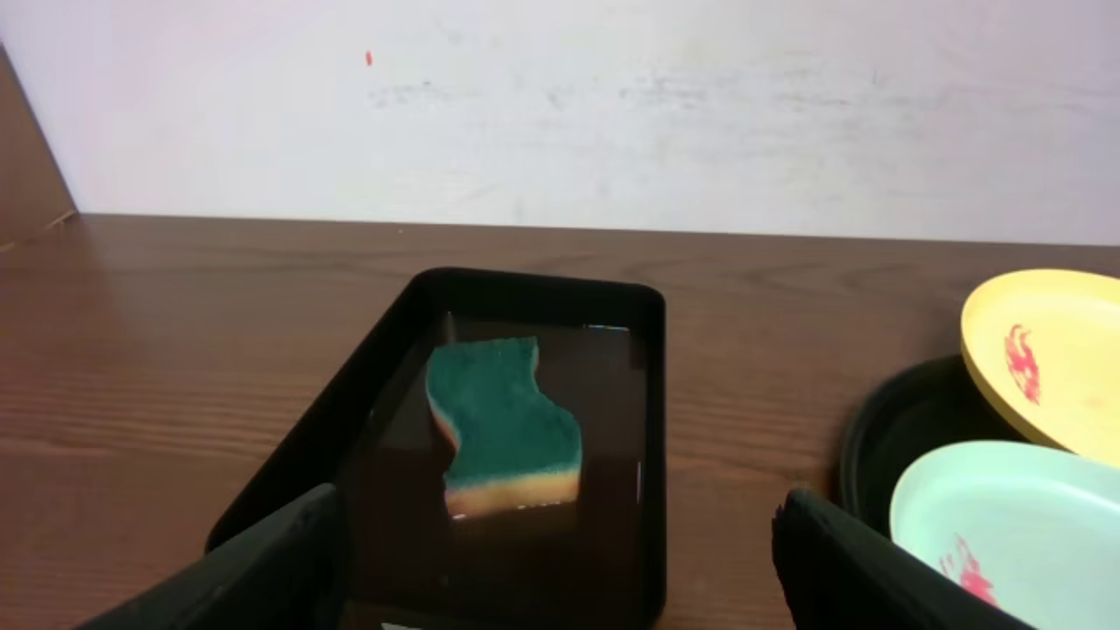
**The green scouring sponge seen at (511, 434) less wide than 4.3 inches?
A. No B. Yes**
B.

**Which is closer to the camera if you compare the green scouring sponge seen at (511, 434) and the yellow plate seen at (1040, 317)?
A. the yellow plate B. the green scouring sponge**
B.

